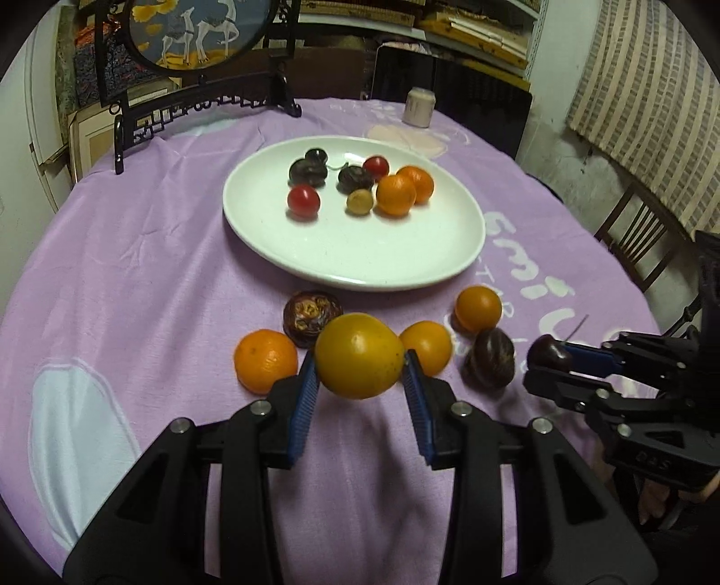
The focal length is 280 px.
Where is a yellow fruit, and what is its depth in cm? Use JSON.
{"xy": [358, 352], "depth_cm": 9.9}
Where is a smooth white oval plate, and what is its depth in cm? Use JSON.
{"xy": [371, 252], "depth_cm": 23.5}
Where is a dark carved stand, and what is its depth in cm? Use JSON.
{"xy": [158, 108], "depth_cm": 32.9}
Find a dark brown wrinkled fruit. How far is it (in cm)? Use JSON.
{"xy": [488, 368], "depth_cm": 15.5}
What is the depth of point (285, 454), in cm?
6.0
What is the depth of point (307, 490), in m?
0.115
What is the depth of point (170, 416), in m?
0.122
